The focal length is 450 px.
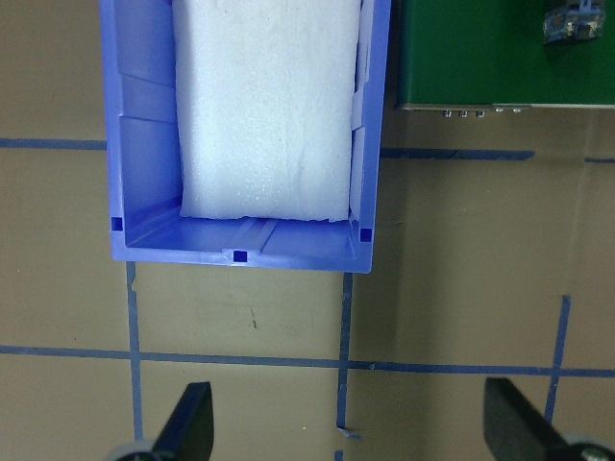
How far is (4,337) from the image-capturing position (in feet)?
1.65

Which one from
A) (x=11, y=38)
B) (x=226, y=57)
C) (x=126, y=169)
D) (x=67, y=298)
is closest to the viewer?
(x=126, y=169)

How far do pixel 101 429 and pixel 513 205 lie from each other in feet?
1.74

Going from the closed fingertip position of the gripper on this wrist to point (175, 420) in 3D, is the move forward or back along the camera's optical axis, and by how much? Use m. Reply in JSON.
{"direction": "back", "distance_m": 0.040}

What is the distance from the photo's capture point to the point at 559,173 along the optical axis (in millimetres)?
452

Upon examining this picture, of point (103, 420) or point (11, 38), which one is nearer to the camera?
point (11, 38)

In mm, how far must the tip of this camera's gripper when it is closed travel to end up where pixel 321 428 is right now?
394

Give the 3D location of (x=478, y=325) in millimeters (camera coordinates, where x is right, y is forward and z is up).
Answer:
(183, 486, -101)

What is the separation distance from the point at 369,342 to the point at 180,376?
21.8 cm

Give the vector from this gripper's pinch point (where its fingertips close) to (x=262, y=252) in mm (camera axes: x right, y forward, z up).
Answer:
(-48, 179, 42)

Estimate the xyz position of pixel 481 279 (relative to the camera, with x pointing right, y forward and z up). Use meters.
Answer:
(0.183, 0.476, -0.051)

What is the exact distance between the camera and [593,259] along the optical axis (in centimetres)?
47.5

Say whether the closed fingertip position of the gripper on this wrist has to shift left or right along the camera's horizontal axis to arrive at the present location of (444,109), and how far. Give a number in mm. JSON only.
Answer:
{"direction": "right", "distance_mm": 100}

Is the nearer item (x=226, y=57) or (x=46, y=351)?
(x=226, y=57)

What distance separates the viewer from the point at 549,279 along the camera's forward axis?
1.563 feet

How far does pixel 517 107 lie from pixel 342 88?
0.492ft

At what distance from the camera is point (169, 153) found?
0.41 meters

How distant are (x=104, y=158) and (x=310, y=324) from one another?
27.9 centimetres

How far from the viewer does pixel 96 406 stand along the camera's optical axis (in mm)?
518

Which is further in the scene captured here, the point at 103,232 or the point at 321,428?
the point at 321,428

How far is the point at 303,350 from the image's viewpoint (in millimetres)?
497

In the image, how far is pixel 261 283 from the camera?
19.00 inches

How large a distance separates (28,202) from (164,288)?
0.555 ft

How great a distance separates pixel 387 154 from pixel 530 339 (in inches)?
10.22

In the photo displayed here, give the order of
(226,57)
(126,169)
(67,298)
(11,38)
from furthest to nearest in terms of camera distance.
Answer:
(67,298)
(11,38)
(226,57)
(126,169)

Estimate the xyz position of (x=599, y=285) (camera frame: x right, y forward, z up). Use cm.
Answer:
(31.2, 48.1, -5.8)

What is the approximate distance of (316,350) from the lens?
496 mm
